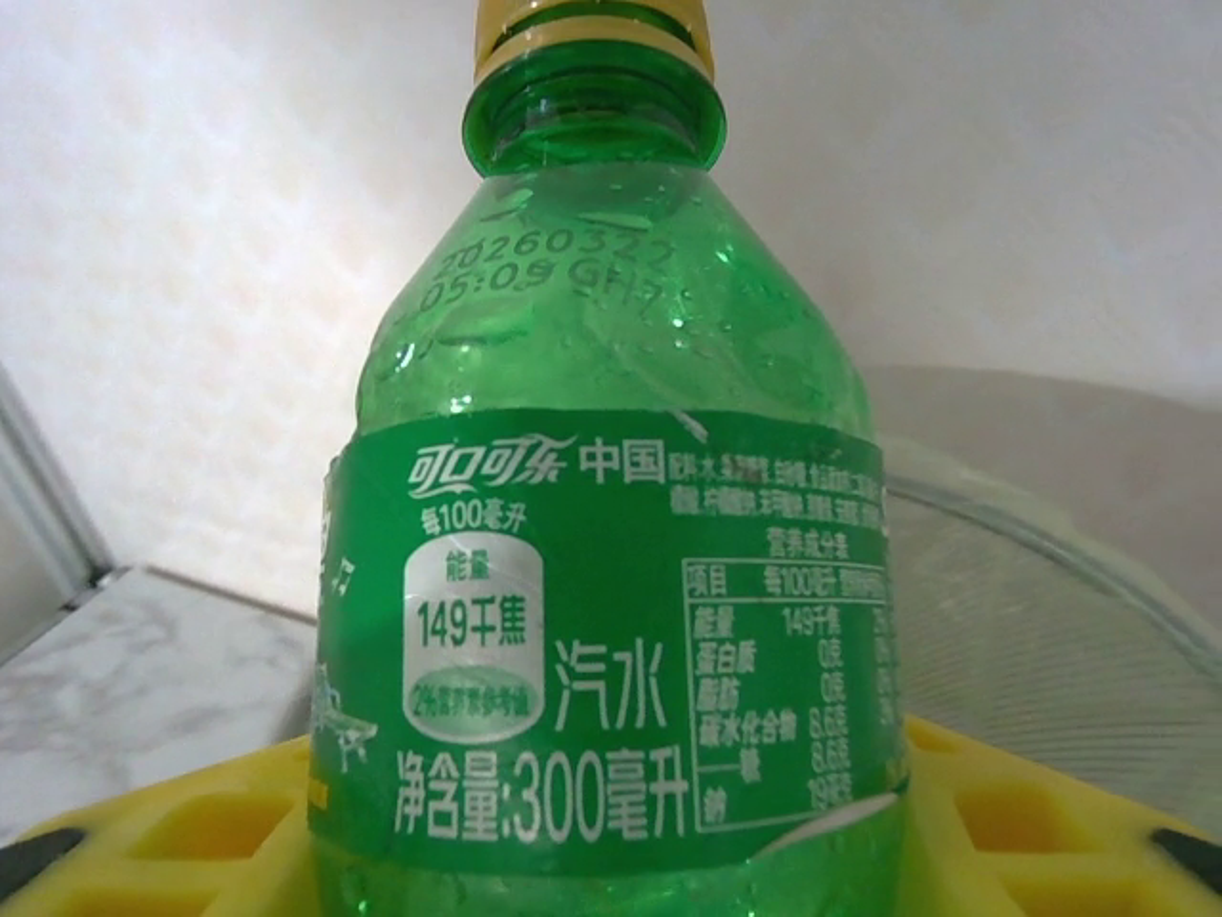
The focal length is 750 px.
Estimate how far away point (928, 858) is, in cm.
6.1
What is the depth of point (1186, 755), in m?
0.20
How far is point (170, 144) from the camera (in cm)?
40.5
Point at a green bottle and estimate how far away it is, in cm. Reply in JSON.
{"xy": [604, 679], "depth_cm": 5.7}
